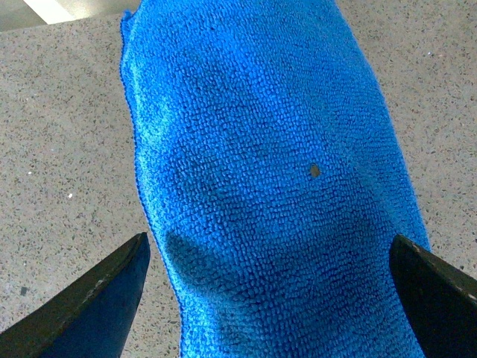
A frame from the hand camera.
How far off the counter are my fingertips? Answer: I'd estimate 15 cm.
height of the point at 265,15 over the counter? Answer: Its height is 15 cm.
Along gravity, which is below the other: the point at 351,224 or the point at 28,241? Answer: The point at 28,241 is lower.
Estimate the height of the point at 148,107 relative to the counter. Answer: It's 15 cm up.
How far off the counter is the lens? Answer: The camera is at 26 cm.
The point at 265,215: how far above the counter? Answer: Its height is 16 cm.
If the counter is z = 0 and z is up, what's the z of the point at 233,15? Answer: It's 15 cm up.
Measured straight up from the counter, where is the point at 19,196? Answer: Its height is 0 cm.
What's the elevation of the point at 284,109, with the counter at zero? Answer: It's 15 cm up.
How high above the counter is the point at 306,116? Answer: It's 15 cm up.
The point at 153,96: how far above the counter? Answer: It's 15 cm up.
